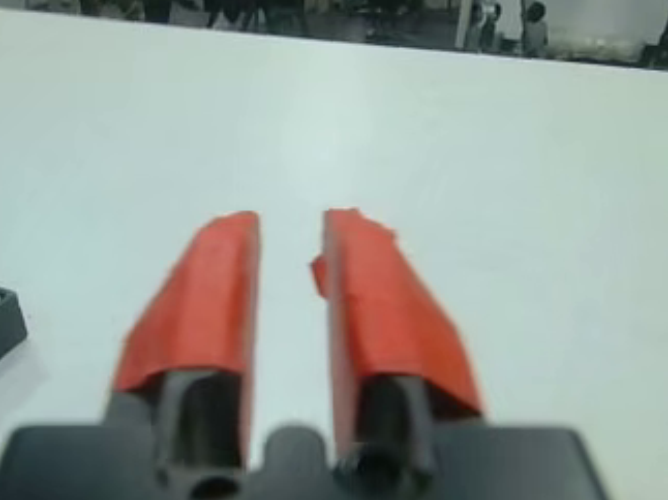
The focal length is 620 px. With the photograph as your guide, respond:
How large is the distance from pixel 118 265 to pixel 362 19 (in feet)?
10.753

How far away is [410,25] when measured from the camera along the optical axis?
10.745 feet

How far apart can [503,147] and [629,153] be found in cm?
8.1

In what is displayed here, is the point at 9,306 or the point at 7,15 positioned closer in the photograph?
the point at 9,306

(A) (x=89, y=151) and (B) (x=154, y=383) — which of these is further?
(A) (x=89, y=151)

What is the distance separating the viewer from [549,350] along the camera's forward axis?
23.7cm

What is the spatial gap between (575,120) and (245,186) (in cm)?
27.0

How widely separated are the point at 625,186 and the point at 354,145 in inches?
6.59

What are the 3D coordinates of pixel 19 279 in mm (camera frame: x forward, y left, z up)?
(267, 141, -13)

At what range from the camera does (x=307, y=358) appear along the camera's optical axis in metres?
0.227

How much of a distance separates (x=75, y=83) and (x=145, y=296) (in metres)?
0.373

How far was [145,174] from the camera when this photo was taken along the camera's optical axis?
37.6 cm

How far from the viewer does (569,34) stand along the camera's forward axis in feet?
9.358

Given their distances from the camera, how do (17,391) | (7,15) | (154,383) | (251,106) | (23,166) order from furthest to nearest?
(7,15)
(251,106)
(23,166)
(17,391)
(154,383)

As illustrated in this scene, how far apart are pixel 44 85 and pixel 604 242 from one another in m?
0.474

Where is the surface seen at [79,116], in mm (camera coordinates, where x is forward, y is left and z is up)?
(471, 197, 103)

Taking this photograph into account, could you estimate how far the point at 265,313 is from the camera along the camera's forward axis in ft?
0.826

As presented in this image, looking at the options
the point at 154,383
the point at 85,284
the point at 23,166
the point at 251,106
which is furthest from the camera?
the point at 251,106

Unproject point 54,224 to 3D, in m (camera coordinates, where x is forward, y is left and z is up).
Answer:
(0.314, 0.146, 0.014)

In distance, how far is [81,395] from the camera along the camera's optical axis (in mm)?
204

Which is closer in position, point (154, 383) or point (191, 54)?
point (154, 383)

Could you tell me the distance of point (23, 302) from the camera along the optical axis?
252 millimetres

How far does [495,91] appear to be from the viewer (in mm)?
556
